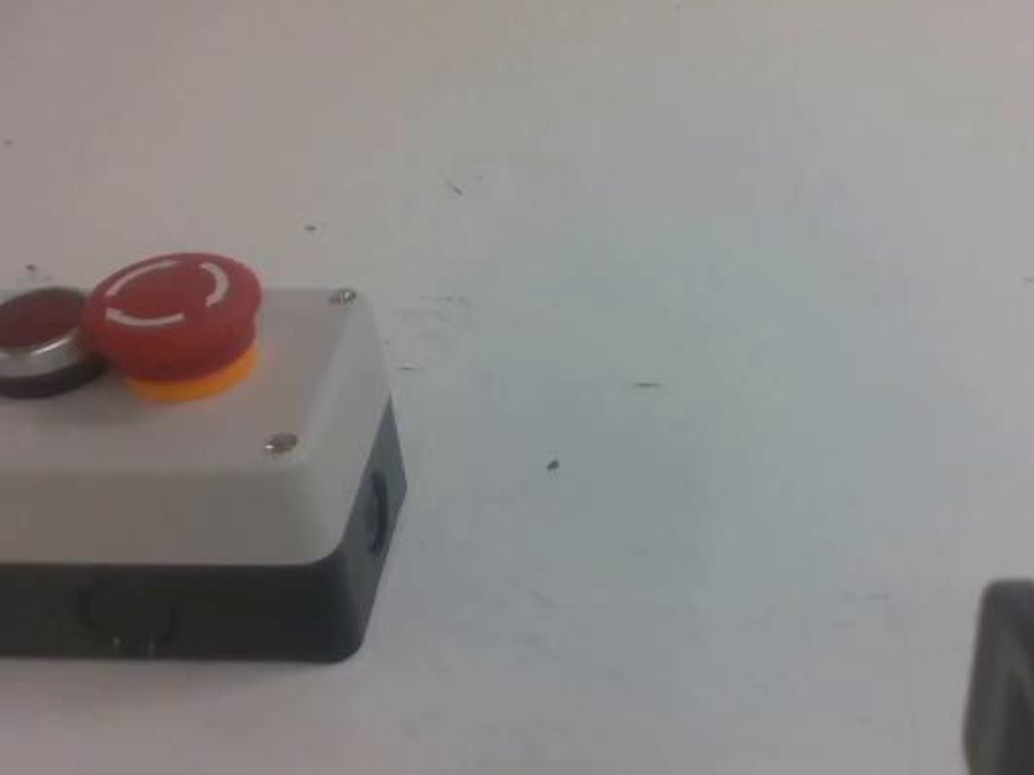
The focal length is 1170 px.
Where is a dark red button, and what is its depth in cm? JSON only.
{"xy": [170, 316], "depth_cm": 25.5}
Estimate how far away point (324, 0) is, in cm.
65.5
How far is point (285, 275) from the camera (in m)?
0.435
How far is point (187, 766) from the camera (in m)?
0.271
